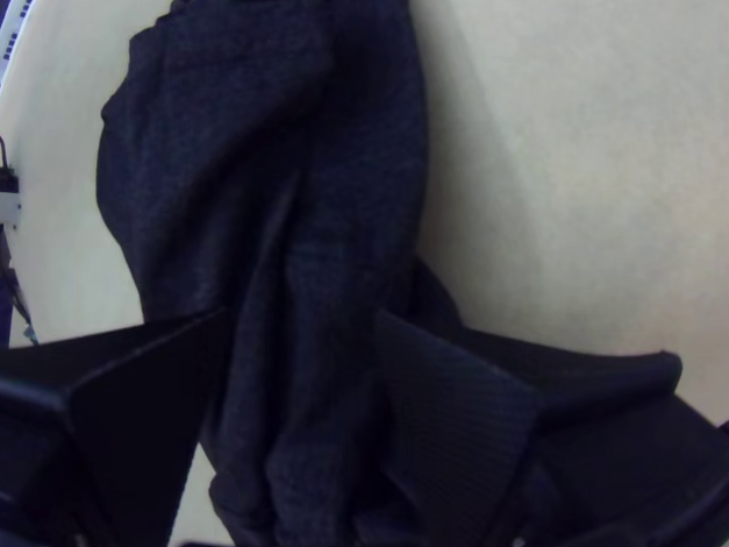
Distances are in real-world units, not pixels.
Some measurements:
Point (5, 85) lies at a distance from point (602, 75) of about 864 millimetres.
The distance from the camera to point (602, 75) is 130 millimetres.
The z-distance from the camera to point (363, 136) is 144 millimetres.
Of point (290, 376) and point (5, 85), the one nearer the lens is point (290, 376).
